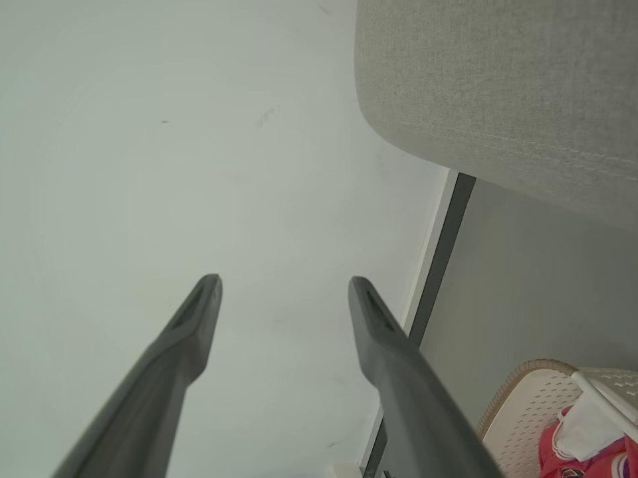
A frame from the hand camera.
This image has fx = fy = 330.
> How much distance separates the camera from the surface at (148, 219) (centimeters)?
57.9 cm
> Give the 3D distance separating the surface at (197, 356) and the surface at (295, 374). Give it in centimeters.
78.2 cm
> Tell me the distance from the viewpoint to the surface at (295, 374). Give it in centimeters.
79.5 cm
